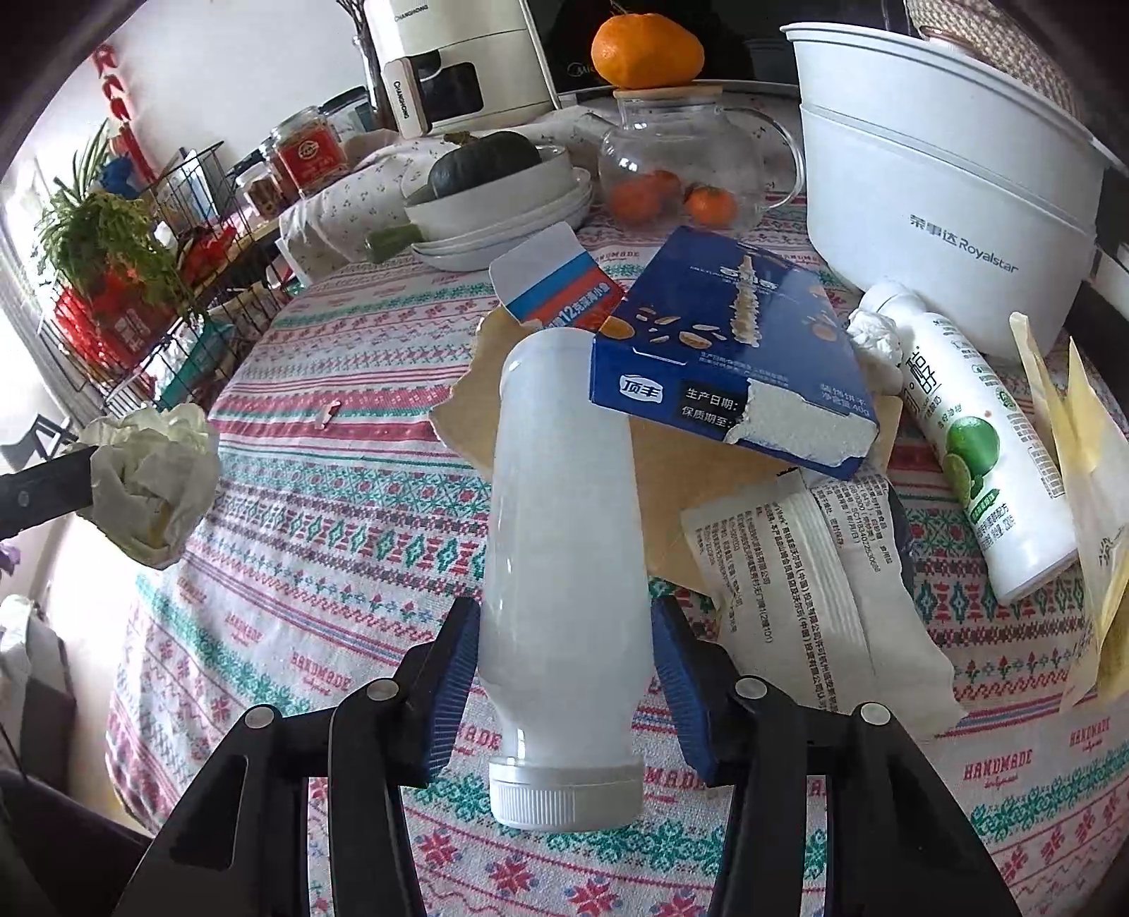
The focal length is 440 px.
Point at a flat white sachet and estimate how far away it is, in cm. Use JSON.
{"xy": [812, 586], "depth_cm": 10.6}
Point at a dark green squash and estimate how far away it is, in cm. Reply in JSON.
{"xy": [487, 159], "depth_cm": 26.8}
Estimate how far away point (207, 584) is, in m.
0.203
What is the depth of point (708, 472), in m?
0.144
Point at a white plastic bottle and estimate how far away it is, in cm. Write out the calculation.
Location: (565, 537)
Edges: (485, 580), (647, 580)
Span in the image = 647 - 485 = 162 px
Physical span: about 4.4 cm
Depth = focal length * physical span / span in the image = 440 * 4.4 / 162 = 12.0 cm
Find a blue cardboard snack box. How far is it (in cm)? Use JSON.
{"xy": [734, 339], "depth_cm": 12.4}
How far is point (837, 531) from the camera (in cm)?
11.2
